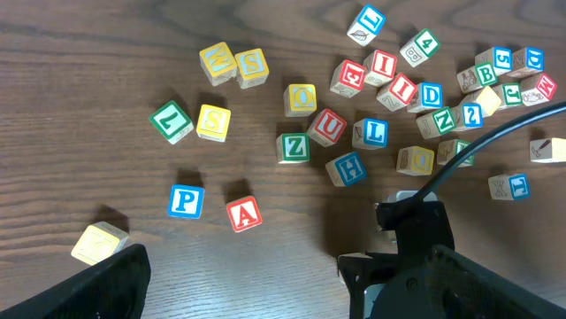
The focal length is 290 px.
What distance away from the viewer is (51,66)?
0.292 meters

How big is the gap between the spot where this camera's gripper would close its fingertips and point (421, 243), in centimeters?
16.7

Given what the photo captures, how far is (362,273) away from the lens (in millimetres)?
239

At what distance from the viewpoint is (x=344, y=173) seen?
320 millimetres

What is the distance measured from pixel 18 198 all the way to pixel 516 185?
567 mm

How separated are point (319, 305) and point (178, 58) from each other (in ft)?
1.061

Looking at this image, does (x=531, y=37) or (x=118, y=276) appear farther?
(x=531, y=37)

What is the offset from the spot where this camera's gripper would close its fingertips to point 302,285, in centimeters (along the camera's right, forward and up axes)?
(2.1, 23.2, -11.0)

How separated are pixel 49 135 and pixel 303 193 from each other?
0.892 ft

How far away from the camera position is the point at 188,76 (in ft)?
1.055

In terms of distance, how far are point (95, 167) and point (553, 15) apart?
2.262ft

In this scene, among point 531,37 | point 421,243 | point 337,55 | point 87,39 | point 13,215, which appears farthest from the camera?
point 531,37

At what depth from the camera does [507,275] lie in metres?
0.391

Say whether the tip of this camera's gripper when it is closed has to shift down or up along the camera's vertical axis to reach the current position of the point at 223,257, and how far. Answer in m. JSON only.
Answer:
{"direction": "down", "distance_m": 0.072}

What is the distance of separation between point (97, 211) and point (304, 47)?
0.968 ft

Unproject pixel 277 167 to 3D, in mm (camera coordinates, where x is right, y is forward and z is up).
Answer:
(-10, 334, -8)

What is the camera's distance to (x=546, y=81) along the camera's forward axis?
398 mm

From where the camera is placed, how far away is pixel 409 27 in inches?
15.51

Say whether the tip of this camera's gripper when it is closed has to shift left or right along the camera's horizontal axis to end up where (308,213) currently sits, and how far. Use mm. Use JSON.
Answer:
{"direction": "right", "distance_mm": 28}

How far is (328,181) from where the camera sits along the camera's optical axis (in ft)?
1.136

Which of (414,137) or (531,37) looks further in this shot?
(531,37)

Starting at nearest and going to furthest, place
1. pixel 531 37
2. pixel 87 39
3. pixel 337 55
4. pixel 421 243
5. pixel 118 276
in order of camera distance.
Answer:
pixel 118 276 → pixel 421 243 → pixel 87 39 → pixel 337 55 → pixel 531 37

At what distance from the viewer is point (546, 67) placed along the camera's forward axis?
0.445 m

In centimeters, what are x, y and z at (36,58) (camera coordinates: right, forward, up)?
(-25.3, 29.0, 10.3)

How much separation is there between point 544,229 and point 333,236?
1.073 ft

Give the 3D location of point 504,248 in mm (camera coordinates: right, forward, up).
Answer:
(304, 395, -123)

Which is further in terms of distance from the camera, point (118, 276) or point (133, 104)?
point (133, 104)
